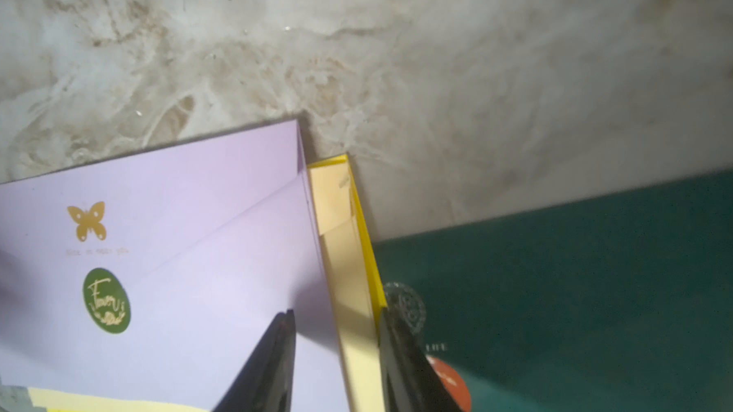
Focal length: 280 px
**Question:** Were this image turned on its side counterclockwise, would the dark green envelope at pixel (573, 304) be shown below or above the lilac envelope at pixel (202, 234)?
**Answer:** Above.

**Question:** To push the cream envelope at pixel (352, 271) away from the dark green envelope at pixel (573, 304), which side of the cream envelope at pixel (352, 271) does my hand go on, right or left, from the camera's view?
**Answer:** Right.

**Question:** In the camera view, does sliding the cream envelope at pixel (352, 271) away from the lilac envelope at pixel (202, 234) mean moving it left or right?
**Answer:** Right.

